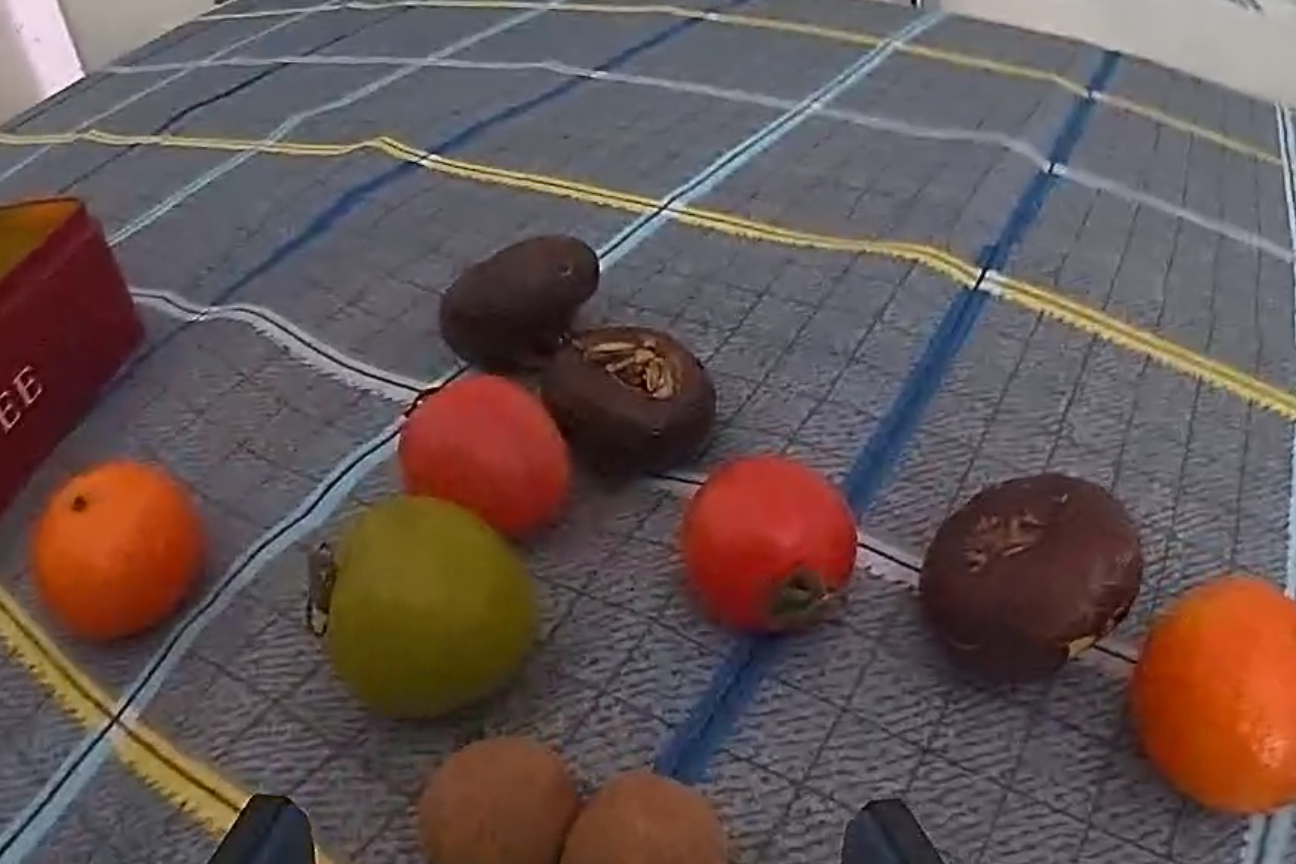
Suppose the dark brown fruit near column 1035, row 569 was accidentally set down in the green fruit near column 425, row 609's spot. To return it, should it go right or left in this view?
right
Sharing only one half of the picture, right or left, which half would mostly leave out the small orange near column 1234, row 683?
left
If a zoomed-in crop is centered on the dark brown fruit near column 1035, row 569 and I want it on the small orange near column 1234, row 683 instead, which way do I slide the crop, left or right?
right
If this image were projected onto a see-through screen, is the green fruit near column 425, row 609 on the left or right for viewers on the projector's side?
left
